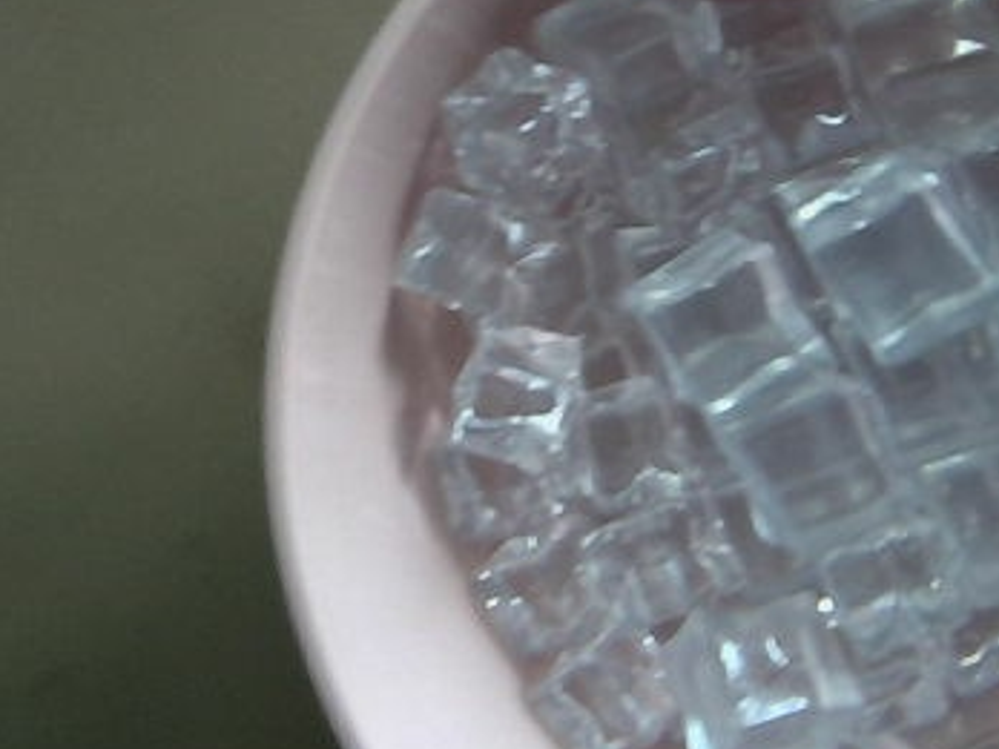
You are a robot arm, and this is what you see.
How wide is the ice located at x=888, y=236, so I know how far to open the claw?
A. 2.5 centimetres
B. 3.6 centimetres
A.
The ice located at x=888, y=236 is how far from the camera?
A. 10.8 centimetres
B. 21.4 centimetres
B.
